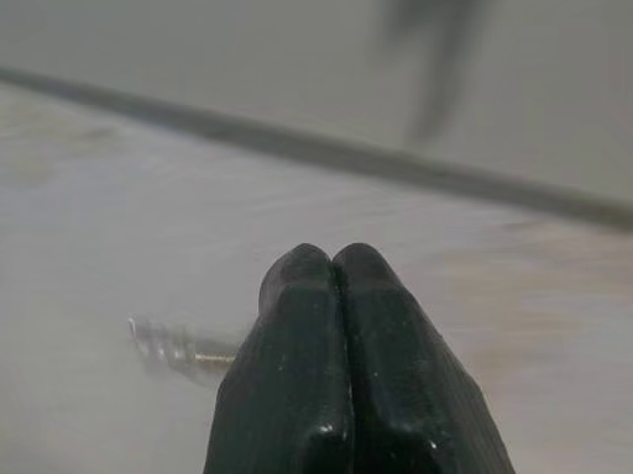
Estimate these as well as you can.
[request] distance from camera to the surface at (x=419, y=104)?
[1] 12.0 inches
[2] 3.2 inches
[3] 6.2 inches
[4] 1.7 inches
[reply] [3] 6.2 inches
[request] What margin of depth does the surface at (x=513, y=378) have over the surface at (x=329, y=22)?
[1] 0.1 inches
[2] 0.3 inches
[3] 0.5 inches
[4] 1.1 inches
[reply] [4] 1.1 inches
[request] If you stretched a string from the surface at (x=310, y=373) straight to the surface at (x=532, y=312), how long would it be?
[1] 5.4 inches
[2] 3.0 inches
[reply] [1] 5.4 inches
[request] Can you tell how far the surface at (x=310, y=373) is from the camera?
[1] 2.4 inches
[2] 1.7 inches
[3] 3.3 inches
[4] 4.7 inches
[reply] [1] 2.4 inches
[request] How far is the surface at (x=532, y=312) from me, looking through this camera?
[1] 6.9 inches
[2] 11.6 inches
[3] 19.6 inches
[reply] [1] 6.9 inches
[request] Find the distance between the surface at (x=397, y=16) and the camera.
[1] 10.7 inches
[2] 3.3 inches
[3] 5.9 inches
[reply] [3] 5.9 inches
